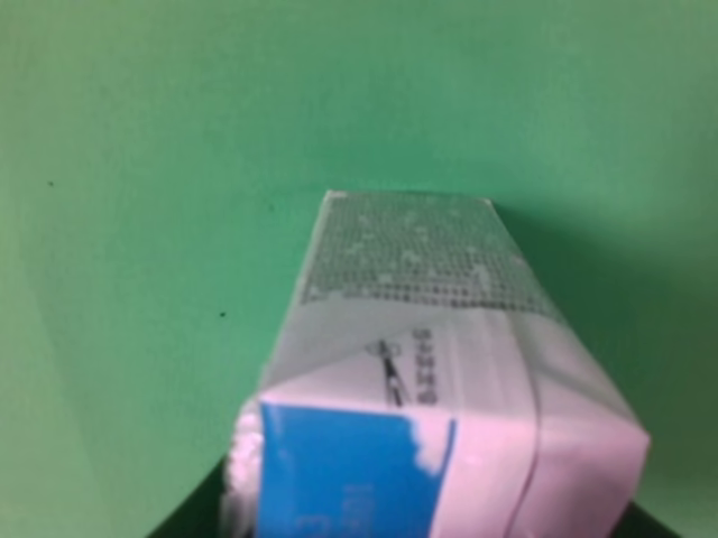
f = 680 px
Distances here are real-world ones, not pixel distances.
How far is pixel (681,146) from pixel (325,57)? Roughly is fine. Tell me briefly. Answer: Looks like 9 cm.
Any idea how far pixel (129,291) is from pixel (275,259)? Roughly is fine. Tell me briefly. Answer: Just about 4 cm.
From where this photo was taken, how far away is pixel (166,395)? Roughly is fine. Tell me briefly. Answer: About 19 cm from the camera.
What is the distance between the camera and pixel (325,57)? Roughly is fine. Tell me briefly. Answer: Pixel (325,57) sits about 17 cm away.
Range to pixel (129,291)? Roughly is fine. Tell me briefly. Answer: 18 cm.
Camera distance of pixel (528,135)? Roughly is fine. Tell me briefly. Answer: Roughly 17 cm.
Pixel (166,395) from pixel (456,178), distance? Roughly is fine. Tell me briefly. Answer: 10 cm or so.
